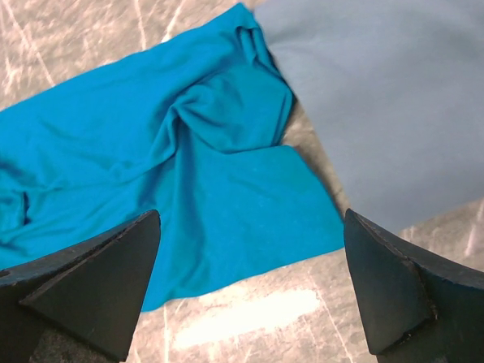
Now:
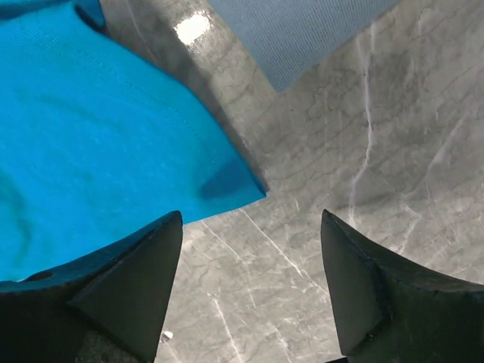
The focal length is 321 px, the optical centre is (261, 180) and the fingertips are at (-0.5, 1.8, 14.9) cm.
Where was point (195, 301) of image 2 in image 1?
out of view
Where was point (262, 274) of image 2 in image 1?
[326, 360]
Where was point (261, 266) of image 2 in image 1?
[328, 353]
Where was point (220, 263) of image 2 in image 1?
[301, 343]
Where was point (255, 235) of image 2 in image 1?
[329, 328]
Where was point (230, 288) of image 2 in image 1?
out of view
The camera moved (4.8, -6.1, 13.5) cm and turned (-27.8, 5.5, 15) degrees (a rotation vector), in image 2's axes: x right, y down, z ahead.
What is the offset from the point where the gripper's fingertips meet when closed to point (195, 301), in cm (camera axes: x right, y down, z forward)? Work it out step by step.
In image 1: out of view, so can't triangulate
Depth by eye ≈ 20.4 cm
Right of the camera = (x - centre x) × depth / focal length = (195 - 261) × 20.4 / 321 = -4.2 cm
Down from the camera = (y - centre y) × depth / focal length = (301 - 180) × 20.4 / 321 = 7.7 cm
From the fingertips = (right, down, depth) - fingertips = (-4.2, 7.7, 20.4) - (-0.5, 1.8, 14.9) = (-3.7, 5.9, 5.5) cm
Would the fingertips close on that exact spot? no
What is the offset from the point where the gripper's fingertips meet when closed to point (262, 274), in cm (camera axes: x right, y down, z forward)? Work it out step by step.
In image 1: (326, 360)
Lens distortion: small
With the camera's turn undone = (326, 360) rotated by (27.8, -5.5, -15) degrees = (308, 173)
Parallax in y = 173 - 274 = -101 px
Pixels from centre = 173 - 180 = -7 px
Depth = (focal length × move down - pixels from centre × move ahead) / parallax = (321 × (-6.1) - (-7) × 13.5) / (-101) = (-1958.1 - (-94.5)) / (-101) = -1863.6 / (-101) = 18.5 cm
Right of the camera = (x - centre x) × depth / focal length = (262 - 261) × 18.5 / 321 = 0.1 cm
Down from the camera = (y - centre y) × depth / focal length = (274 - 180) × 18.5 / 321 = 5.4 cm
From the fingertips = (right, down, depth) - fingertips = (0.1, 5.4, 18.5) - (-0.5, 1.8, 14.9) = (0.6, 3.6, 3.6) cm
Would the fingertips close on that exact spot? no
